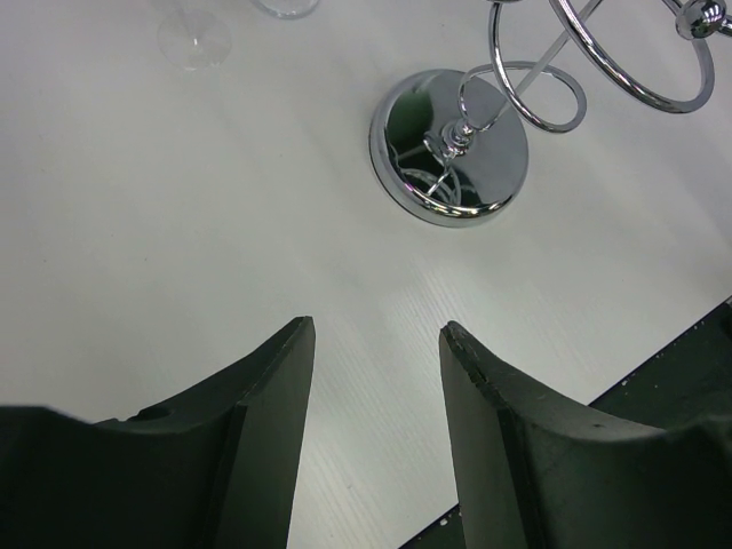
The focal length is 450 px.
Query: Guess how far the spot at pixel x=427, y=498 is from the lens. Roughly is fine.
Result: 34 cm
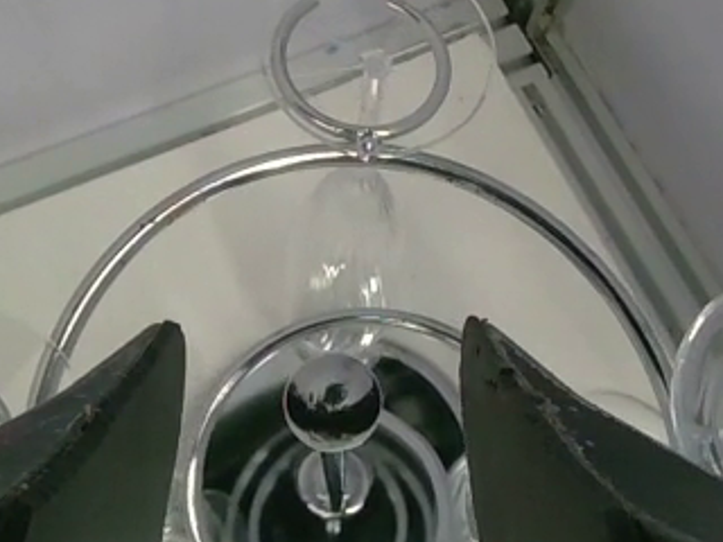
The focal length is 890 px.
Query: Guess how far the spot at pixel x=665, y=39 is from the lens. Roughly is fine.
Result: 47 cm
